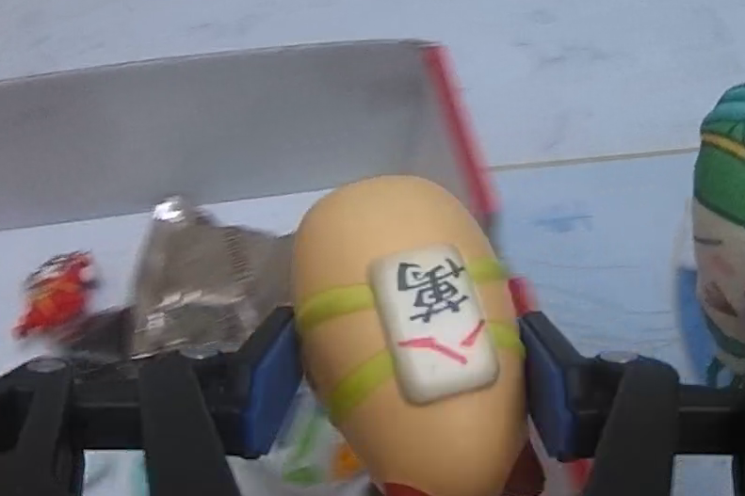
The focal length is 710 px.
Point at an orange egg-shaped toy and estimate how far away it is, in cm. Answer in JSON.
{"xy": [405, 315], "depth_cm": 13.2}
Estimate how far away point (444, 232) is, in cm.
14.8
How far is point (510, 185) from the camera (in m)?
0.411
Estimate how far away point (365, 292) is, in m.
0.137
